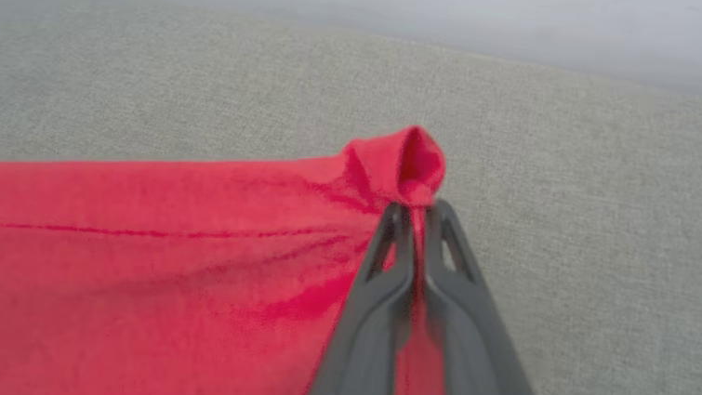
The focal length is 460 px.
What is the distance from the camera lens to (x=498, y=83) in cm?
29.2

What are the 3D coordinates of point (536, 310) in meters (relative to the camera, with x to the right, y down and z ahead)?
(0.091, 0.056, 0.215)

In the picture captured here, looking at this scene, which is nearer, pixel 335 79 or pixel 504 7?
pixel 335 79

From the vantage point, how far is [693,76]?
41.3 cm

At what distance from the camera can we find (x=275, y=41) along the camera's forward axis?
33.5 cm

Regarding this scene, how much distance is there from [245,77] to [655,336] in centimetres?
28.7

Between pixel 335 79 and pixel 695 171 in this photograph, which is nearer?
pixel 695 171

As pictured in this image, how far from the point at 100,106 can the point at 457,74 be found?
9.30 inches

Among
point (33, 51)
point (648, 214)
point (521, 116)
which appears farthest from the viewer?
point (33, 51)

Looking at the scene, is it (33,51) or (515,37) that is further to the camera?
(515,37)

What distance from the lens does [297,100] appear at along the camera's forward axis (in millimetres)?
299

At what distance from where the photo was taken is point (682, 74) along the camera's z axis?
41.6cm

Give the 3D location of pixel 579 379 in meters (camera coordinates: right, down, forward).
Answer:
(0.106, 0.085, 0.198)

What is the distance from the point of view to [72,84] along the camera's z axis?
33.1cm

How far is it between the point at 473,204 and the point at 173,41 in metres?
0.250

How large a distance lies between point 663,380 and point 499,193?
121 millimetres

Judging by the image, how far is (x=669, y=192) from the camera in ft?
0.774

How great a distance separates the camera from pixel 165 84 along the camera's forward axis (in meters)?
0.321

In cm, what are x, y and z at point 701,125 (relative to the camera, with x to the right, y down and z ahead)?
(22.3, -4.6, 25.8)

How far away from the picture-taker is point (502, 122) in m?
0.273

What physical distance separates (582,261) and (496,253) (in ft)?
0.149

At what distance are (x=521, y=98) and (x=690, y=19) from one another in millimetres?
238

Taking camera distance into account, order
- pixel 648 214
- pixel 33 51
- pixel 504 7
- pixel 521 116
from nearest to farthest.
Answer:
pixel 648 214 → pixel 521 116 → pixel 33 51 → pixel 504 7
